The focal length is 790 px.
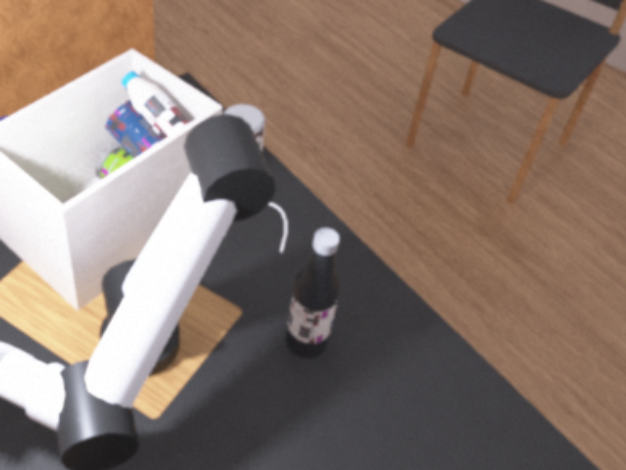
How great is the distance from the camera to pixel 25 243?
1.147 m

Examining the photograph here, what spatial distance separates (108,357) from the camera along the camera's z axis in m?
0.864

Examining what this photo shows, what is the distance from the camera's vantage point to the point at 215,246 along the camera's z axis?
2.945ft

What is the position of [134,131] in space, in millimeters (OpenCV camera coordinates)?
(-274, -158, 1180)

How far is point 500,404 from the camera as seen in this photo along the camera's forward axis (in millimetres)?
1145

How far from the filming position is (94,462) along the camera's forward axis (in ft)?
2.866

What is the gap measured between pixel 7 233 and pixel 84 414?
17.71 inches

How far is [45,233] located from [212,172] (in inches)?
13.27

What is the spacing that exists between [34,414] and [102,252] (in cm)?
29.6

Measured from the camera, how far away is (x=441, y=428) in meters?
1.108

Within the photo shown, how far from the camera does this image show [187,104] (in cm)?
119.4

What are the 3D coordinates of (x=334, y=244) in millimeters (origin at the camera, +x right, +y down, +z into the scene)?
(25, 11, 989)

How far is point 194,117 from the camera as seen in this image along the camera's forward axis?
3.944ft

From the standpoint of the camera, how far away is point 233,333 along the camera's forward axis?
1.160 meters

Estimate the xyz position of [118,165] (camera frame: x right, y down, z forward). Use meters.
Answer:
(-0.315, -0.111, 1.244)
